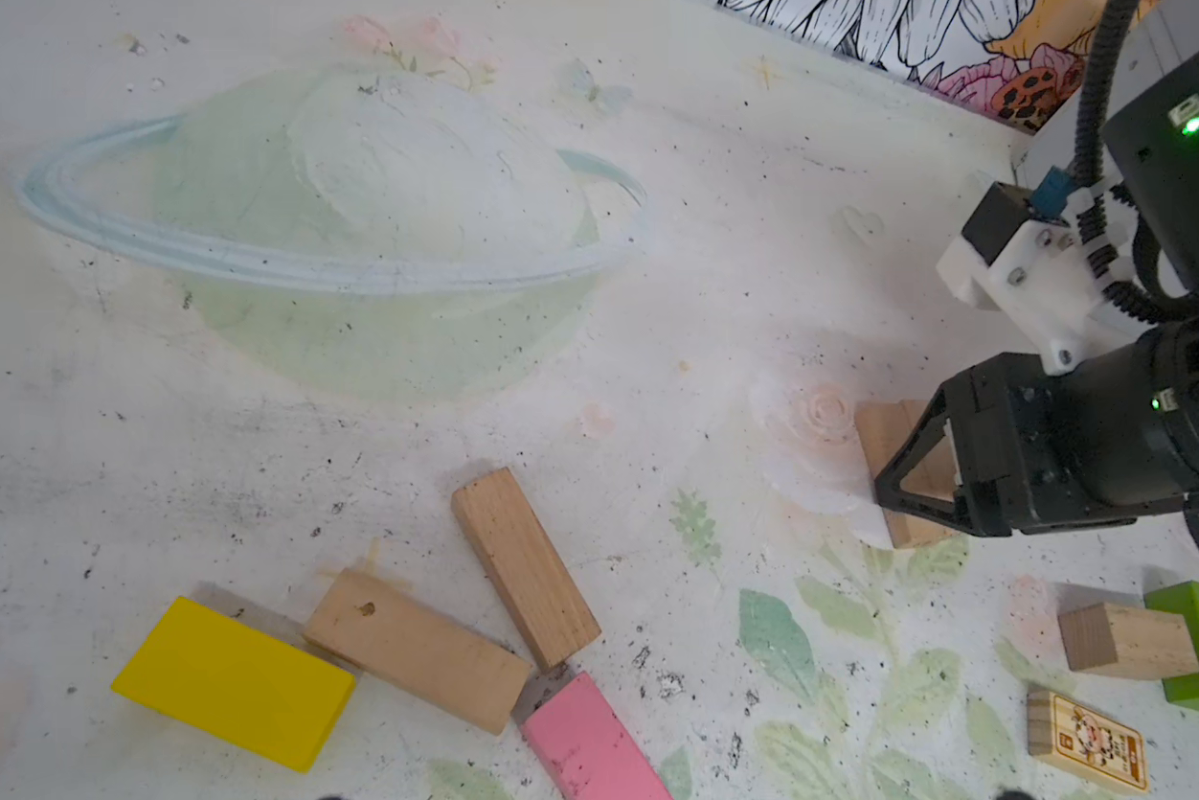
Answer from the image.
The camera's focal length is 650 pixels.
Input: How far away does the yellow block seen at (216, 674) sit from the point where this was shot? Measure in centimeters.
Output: approximately 20.6 cm
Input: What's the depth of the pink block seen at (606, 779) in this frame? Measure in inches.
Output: approximately 9.2 in
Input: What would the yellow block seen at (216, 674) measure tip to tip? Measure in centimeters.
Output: approximately 6.2 cm
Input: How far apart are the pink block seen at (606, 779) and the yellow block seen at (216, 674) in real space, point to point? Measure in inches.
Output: approximately 5.2 in
